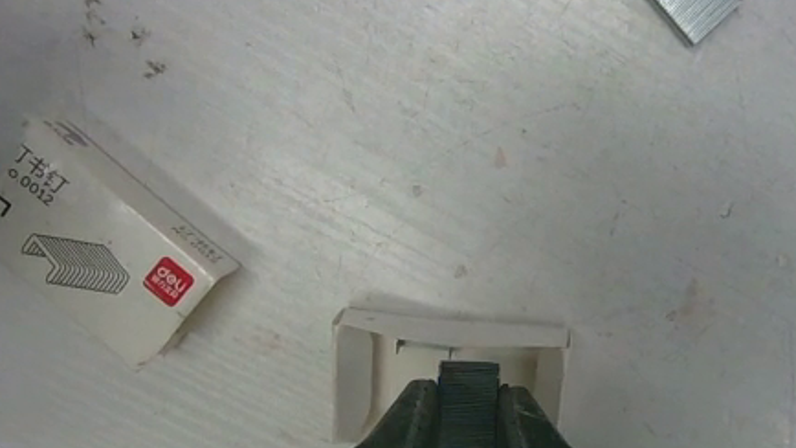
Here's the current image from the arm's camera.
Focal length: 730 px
How wide is the small white staple box at (x=65, y=217) where the fingers would close on it (inches)? Leave out the unit.
=> 1.3
